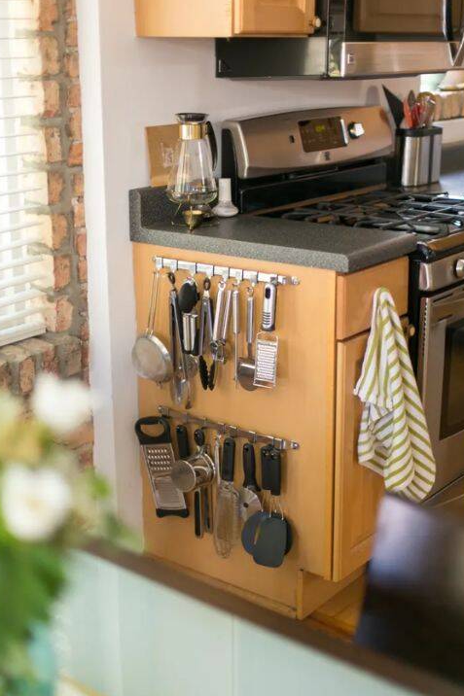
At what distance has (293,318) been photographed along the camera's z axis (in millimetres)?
2450

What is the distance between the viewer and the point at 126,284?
271 cm

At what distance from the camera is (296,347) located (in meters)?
2.47

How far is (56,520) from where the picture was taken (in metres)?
0.63

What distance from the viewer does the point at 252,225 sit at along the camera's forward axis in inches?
107

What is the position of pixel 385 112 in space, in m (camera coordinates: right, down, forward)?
(0.55, -0.84, 3.61)

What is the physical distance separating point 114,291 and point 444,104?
207cm

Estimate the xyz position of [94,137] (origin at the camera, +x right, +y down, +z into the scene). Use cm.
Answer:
(-34, -53, 256)

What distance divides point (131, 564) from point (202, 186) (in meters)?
1.72

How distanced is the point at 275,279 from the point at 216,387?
377 mm

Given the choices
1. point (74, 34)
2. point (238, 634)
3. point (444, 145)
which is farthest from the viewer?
point (444, 145)

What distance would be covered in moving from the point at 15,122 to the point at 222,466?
1.01m

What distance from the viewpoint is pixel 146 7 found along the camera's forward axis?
260 cm

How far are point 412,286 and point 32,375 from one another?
1.01 metres

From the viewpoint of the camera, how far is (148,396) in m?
2.79

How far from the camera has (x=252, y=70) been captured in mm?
2914

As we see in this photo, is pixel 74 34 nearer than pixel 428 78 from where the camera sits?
Yes

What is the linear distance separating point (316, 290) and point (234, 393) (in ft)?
1.28

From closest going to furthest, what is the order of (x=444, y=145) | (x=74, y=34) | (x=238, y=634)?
(x=238, y=634)
(x=74, y=34)
(x=444, y=145)

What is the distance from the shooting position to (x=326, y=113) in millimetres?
3261

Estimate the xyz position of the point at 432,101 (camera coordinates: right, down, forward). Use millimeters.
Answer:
(725, -893, 3681)

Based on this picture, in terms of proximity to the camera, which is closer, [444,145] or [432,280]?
[432,280]
